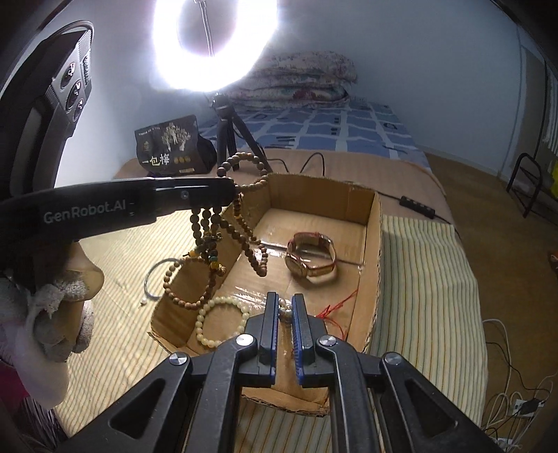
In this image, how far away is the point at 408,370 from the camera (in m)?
0.05

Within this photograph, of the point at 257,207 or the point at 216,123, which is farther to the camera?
the point at 216,123

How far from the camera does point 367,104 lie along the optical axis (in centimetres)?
107.1

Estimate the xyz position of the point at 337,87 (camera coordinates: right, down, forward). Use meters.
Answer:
(0.269, -0.749, 0.810)

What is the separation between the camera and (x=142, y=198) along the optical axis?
2.68 inches

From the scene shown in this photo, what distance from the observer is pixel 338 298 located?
22.3cm

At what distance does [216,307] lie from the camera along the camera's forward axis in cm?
22.6

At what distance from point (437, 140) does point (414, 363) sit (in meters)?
1.73

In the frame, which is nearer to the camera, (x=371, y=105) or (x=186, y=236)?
(x=186, y=236)

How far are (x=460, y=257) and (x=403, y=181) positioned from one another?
0.22 m

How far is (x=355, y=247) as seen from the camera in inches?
10.52

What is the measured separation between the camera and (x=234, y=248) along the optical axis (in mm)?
271

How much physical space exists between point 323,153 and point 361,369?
514 millimetres

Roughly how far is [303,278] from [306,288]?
1.3cm

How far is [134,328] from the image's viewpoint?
0.21 meters

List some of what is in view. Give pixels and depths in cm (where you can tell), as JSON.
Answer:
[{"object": "rose-gold wristwatch", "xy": [311, 257], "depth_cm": 26.4}, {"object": "open brown cardboard box", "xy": [372, 244]}, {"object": "small pale pearl string", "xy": [284, 311]}]

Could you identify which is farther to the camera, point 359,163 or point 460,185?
point 460,185

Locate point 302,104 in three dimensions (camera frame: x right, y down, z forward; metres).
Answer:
(0.110, -0.706, 0.925)
